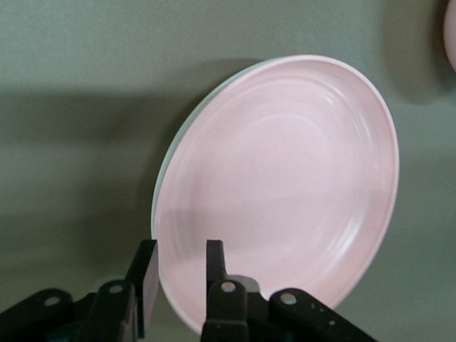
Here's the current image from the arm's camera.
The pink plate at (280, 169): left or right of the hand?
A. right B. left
A

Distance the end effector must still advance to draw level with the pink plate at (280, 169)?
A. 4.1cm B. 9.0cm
B

